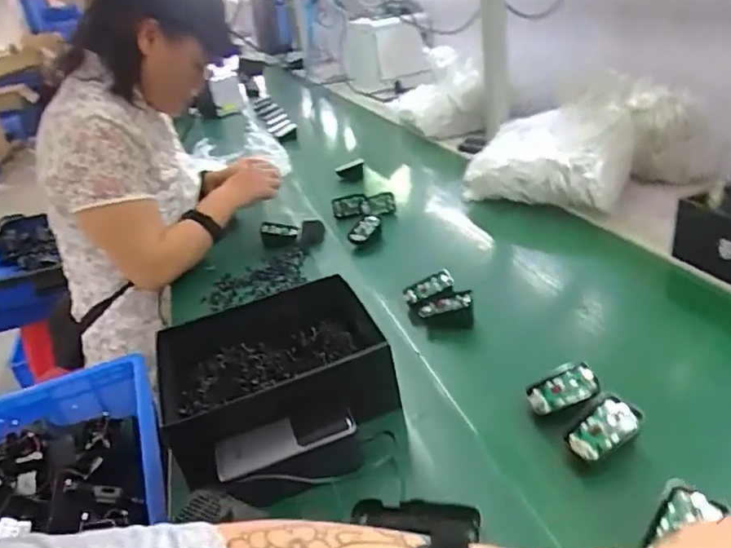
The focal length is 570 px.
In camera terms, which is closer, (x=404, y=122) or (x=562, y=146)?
(x=562, y=146)

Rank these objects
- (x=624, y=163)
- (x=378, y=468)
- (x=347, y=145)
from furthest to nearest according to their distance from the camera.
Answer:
(x=347, y=145) > (x=624, y=163) > (x=378, y=468)

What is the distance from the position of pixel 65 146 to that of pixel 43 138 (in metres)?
0.06

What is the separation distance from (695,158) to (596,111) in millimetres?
194

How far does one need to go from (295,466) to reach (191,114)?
2466mm

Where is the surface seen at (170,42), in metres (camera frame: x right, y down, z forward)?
(-0.340, -0.402, 0.999)

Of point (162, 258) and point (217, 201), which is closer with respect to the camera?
point (162, 258)

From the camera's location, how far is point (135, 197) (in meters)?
0.92

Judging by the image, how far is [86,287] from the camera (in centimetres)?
103.7

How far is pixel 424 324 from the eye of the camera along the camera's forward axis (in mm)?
757

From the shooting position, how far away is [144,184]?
0.96 m

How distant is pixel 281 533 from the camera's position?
1.004 feet

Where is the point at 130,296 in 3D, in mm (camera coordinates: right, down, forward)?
(-406, 39, 993)

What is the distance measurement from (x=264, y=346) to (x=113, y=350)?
0.45 metres

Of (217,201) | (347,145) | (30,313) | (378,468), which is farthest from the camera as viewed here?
(347,145)

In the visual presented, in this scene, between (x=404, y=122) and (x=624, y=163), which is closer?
(x=624, y=163)

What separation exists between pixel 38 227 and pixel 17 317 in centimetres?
60.4

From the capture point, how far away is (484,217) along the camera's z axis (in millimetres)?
1218

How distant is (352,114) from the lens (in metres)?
2.64

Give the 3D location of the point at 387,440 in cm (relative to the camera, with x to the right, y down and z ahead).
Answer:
(2.1, 15.9, 54.5)

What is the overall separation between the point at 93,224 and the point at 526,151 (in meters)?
0.76

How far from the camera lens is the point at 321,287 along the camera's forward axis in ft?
2.33

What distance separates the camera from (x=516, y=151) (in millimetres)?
1067
